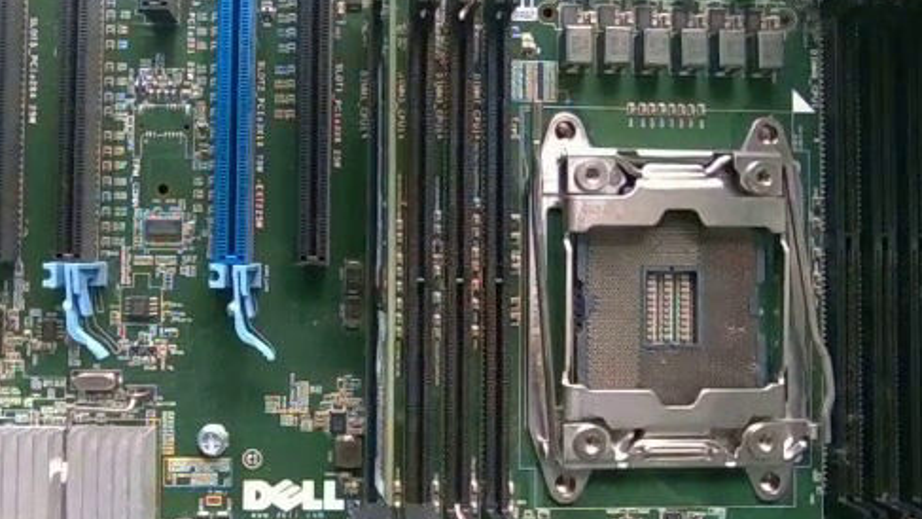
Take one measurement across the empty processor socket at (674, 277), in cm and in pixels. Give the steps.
Real span ≈ 8.4 cm
Endpoints: (673, 151), (676, 467)
Apparent span = √((676 − 673)² + (467 − 151)²) = 316 px
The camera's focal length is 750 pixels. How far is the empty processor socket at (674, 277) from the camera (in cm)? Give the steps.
Depth = focal length × real span / apparent span = 750 × 8.4 / 316 = 19.9 cm
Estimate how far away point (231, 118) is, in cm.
19.1
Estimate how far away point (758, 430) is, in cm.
19.6
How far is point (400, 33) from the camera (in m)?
0.200
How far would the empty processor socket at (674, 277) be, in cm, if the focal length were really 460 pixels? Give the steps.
Depth = focal length × real span / apparent span = 460 × 8.4 / 316 = 12.2 cm
